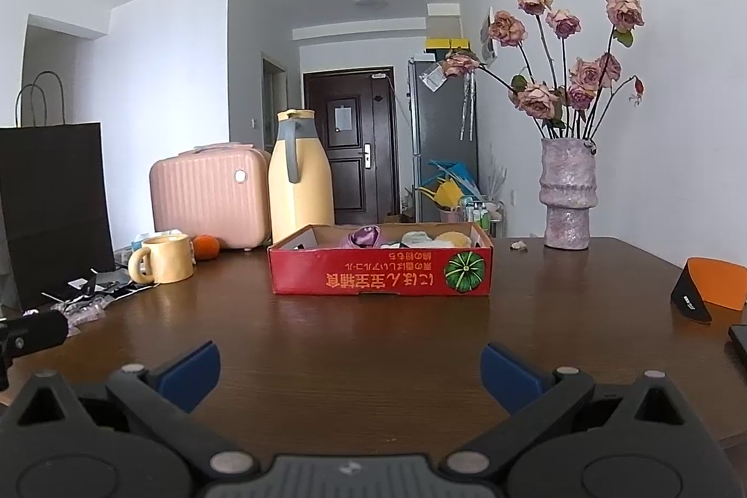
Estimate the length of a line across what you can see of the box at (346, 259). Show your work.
True size ≈ 32.2 cm
Opposite edges: (268, 259), (492, 259)
Size in the image = 492 − 268 = 224 px
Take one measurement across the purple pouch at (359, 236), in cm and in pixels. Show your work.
True size ≈ 5.9 cm
Opposite edges: (344, 237), (380, 236)
Size in the image = √((380 − 344)² + (237 − 236)²) = 36 px
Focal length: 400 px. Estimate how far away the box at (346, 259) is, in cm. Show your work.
Depth = focal length × true size ÷ size in the image = 400 × 32.2 ÷ 224 = 57.5 cm
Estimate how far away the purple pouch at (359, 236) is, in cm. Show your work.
Depth = focal length × true size ÷ size in the image = 400 × 5.9 ÷ 36 = 65.6 cm
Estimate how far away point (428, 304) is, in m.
0.528
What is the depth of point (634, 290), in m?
0.506
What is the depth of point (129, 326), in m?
0.487
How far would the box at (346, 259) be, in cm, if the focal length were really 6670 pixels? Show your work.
Depth = focal length × true size ÷ size in the image = 6670 × 32.2 ÷ 224 = 958.8 cm
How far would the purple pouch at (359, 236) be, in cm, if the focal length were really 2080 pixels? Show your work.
Depth = focal length × true size ÷ size in the image = 2080 × 5.9 ÷ 36 = 340.9 cm
